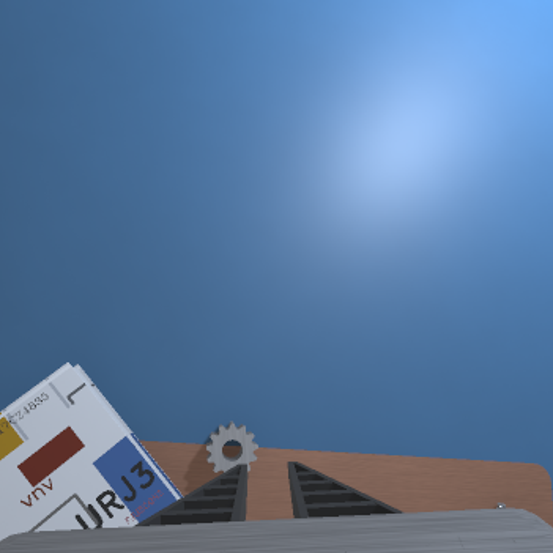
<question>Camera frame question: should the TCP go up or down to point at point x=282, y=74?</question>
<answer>Up.</answer>
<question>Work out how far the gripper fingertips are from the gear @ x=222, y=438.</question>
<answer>95 millimeters.</answer>
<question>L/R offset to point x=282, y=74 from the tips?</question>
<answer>Right by 14 millimeters.</answer>
